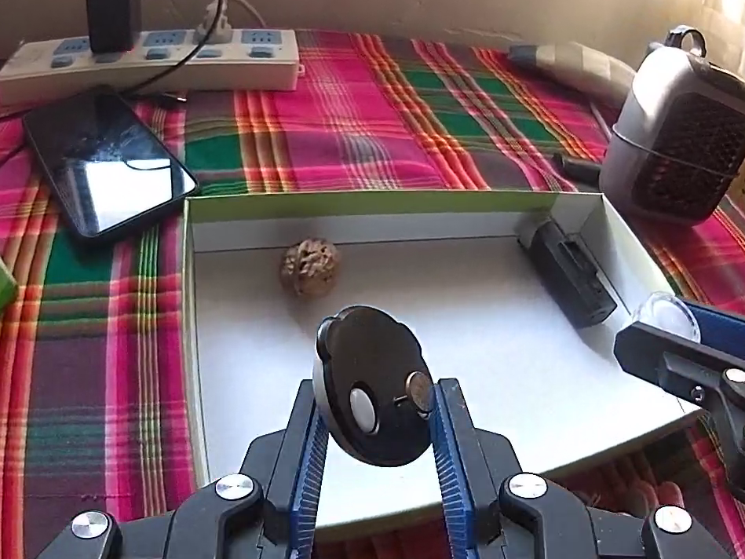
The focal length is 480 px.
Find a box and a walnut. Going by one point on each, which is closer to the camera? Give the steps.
Box: at (630, 240), depth ≈ 25.6 cm
Walnut: at (310, 268), depth ≈ 20.6 cm
Compare the depths: 20.6 < 25.6
Answer: walnut
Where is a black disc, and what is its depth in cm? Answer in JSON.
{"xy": [375, 393], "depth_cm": 11.0}
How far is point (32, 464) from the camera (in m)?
0.142
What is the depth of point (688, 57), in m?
0.248
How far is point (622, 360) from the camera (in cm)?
15.2
